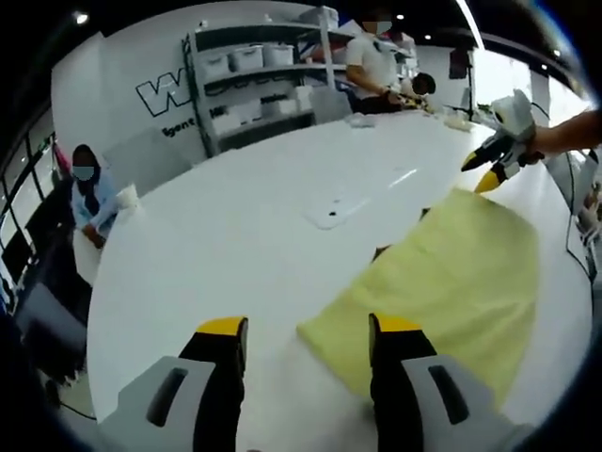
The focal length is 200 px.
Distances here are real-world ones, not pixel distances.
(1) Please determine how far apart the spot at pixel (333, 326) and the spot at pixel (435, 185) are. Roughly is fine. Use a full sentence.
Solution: The vector from the spot at pixel (333, 326) to the spot at pixel (435, 185) has a length of 0.34 meters.
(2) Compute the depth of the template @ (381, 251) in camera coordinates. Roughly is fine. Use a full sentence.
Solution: The template @ (381, 251) lies at roughly 0.22 meters from the camera.
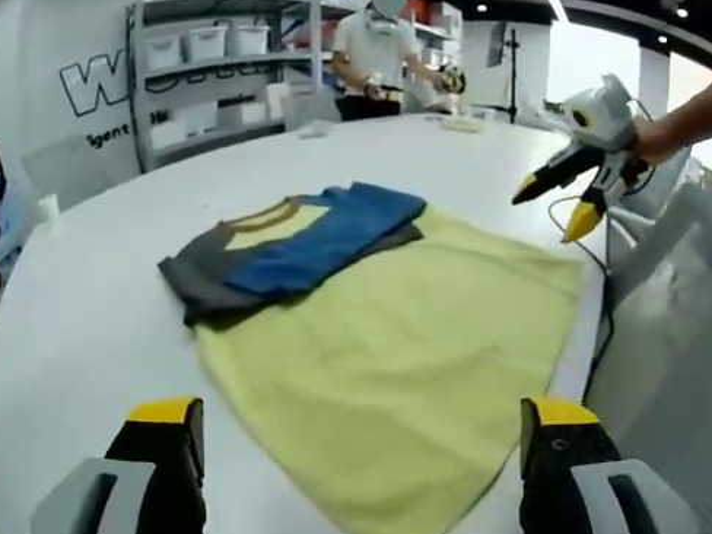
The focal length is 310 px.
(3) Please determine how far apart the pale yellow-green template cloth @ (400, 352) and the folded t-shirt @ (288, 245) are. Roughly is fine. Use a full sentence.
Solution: The vector from the pale yellow-green template cloth @ (400, 352) to the folded t-shirt @ (288, 245) has a length of 0.20 meters.
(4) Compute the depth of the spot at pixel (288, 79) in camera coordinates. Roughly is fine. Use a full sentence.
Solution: The spot at pixel (288, 79) lies at roughly 2.70 meters from the camera.
